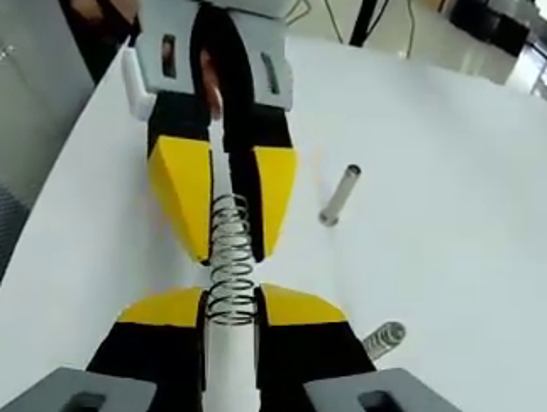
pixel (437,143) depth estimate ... 0.428 meters
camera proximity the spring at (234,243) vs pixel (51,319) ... The spring at (234,243)
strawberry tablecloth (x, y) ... Strawberry tablecloth not visible
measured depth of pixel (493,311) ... 0.270 meters
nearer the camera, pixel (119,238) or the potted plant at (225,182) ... No potted plant visible
